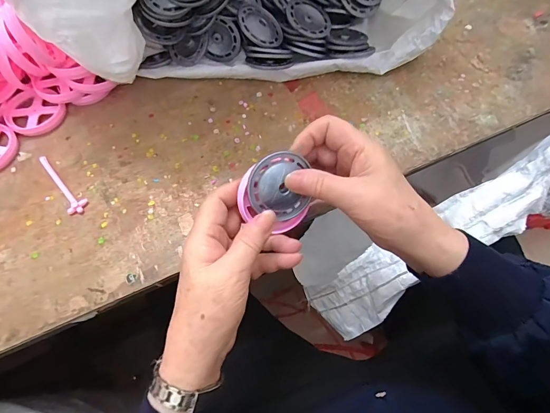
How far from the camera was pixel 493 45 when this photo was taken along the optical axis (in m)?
0.448

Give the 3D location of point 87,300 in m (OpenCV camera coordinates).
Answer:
(-0.173, 0.086, 0.298)

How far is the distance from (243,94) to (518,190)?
32.7 centimetres

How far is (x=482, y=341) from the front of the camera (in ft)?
0.870

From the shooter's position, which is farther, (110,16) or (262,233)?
(110,16)

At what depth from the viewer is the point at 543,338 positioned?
23.9 cm

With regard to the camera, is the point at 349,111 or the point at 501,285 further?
the point at 349,111

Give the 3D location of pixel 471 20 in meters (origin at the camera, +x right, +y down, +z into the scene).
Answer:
(0.283, -0.268, 0.467)

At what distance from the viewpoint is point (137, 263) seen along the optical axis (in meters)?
0.313

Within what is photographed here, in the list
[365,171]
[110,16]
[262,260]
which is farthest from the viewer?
[110,16]

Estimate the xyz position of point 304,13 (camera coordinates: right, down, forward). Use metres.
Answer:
(0.037, -0.238, 0.399)

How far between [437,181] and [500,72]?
33.1cm

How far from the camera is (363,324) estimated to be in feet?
1.328

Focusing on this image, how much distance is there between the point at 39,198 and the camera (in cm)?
34.1

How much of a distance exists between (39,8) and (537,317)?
1.511 ft

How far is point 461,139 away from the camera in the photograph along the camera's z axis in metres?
0.377

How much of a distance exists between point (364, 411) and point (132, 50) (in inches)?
17.32

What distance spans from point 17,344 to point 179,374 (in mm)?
179

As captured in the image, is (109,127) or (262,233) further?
(109,127)

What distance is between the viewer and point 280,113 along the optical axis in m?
0.393

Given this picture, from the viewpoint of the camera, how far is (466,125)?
1.267 feet

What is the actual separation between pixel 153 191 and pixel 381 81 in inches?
12.19

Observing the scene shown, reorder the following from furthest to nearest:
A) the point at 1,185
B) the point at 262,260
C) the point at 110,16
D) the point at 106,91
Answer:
the point at 106,91
the point at 1,185
the point at 110,16
the point at 262,260
